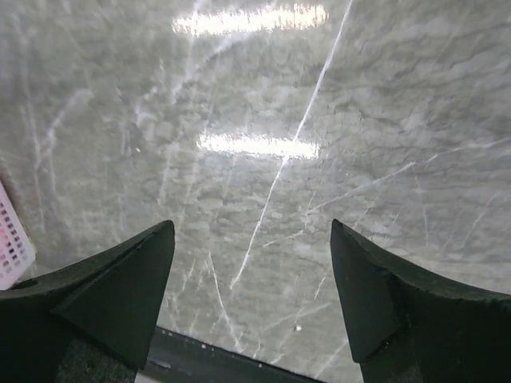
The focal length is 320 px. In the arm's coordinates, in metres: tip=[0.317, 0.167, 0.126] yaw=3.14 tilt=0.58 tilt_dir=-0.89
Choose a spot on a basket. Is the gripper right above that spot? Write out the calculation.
Basket: pixel (12, 248)
Spot straight below the gripper: (312, 155)
Offset right in the picture ≈ -0.399 m
Offset up in the picture ≈ -0.171 m
Picture right, in the arm's axes = (cos(yaw), sin(yaw)) = (cos(3.14), sin(3.14)) = (-1.000, 0.002)
Picture up, in the arm's axes = (-sin(yaw), cos(yaw)) = (-0.002, -1.000)
Move = offset right * picture right + offset up * picture up = -0.399 * (-1.000, 0.002) + (-0.171) * (-0.002, -1.000) = (0.399, 0.170) m
New position = tip + move = (0.317, 0.167) + (0.399, 0.170) = (0.716, 0.337) m
Distance to move = sqrt(0.399^2 + 0.170^2) = 0.434 m
Lined up (within 0.02 m)? 0.434 >= 0.02, so no
